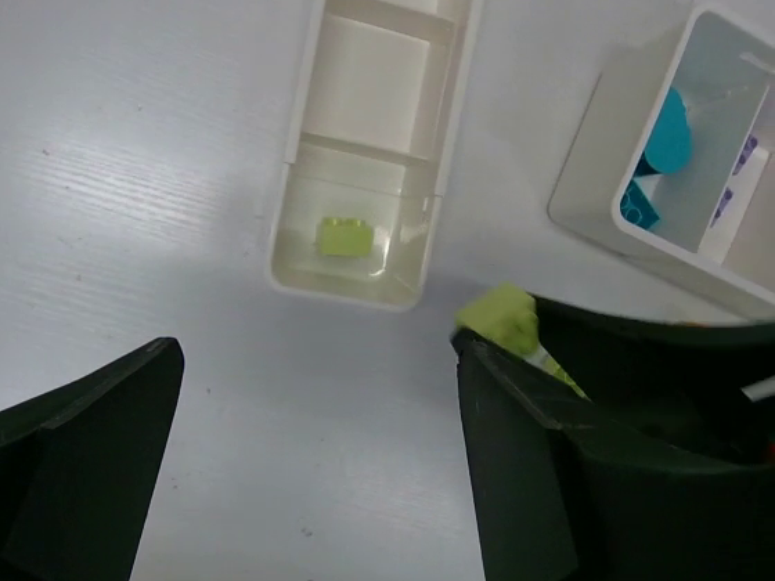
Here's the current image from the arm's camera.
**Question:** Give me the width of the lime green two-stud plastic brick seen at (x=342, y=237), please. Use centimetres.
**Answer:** 2.4 centimetres

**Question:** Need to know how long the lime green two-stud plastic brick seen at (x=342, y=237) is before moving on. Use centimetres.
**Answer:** 3.5 centimetres

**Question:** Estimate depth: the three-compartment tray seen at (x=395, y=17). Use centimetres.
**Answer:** 34.6 centimetres

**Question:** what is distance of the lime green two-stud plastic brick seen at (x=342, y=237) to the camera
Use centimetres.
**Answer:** 34.9 centimetres

